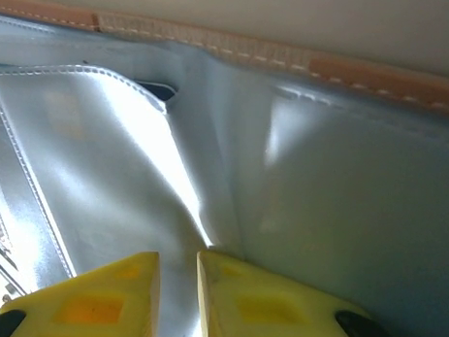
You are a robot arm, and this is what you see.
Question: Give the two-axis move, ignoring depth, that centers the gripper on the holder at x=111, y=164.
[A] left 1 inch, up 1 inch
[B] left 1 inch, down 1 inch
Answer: [A] left 1 inch, up 1 inch

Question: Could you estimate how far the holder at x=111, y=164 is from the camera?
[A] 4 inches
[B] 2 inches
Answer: [A] 4 inches

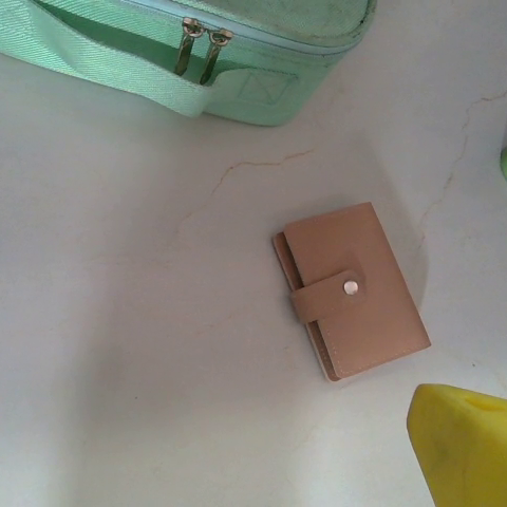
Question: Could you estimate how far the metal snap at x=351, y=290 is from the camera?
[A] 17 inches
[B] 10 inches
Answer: [B] 10 inches

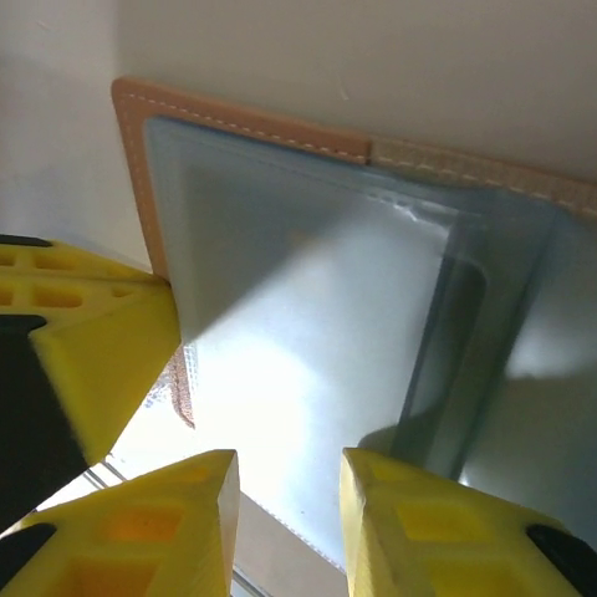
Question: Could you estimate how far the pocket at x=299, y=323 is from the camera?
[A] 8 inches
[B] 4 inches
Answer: [B] 4 inches

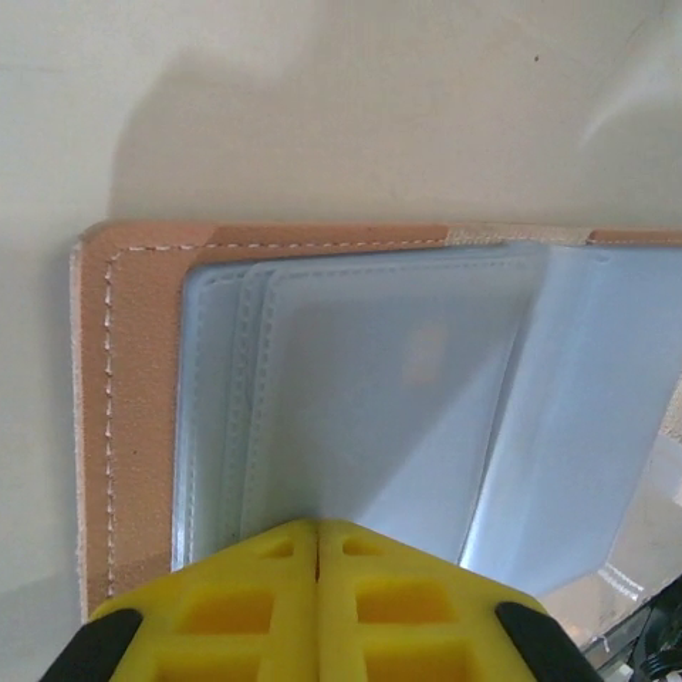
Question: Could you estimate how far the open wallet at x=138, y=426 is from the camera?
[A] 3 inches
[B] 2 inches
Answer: [A] 3 inches

